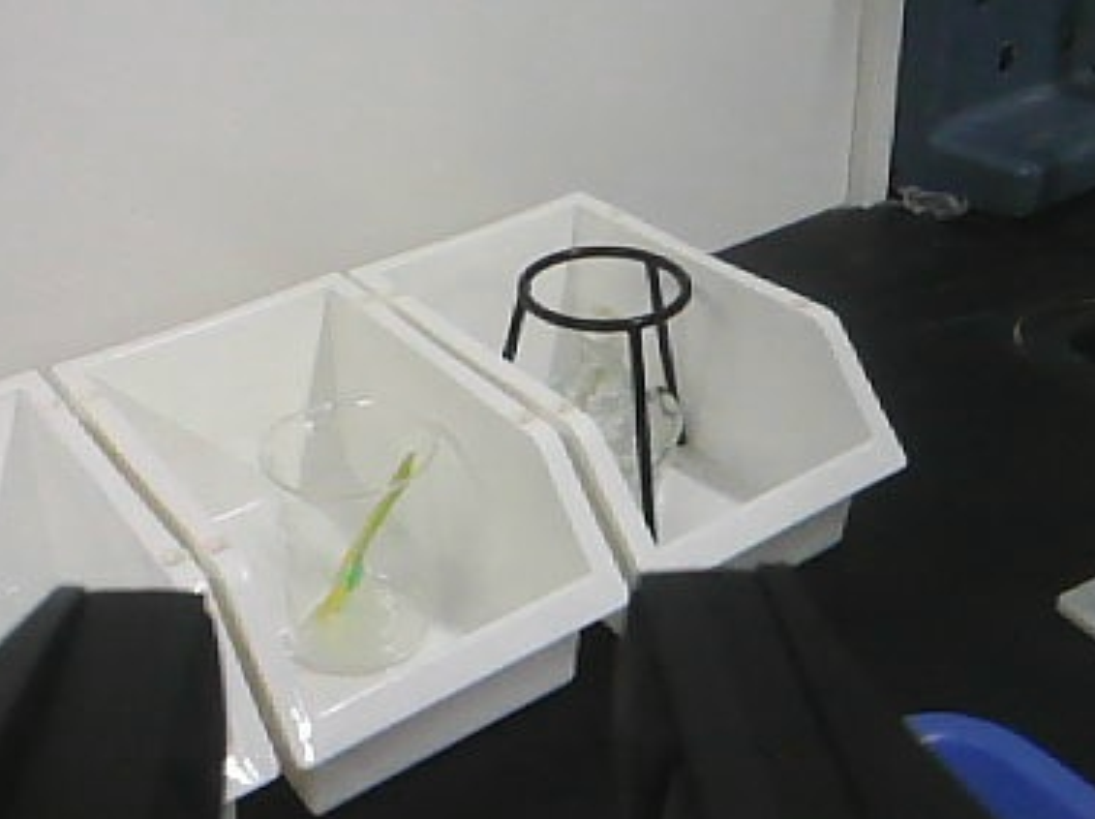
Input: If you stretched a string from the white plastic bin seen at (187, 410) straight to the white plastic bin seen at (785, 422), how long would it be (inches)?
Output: 11.6 inches
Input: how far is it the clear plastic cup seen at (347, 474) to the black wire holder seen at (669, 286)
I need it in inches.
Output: 7.2 inches
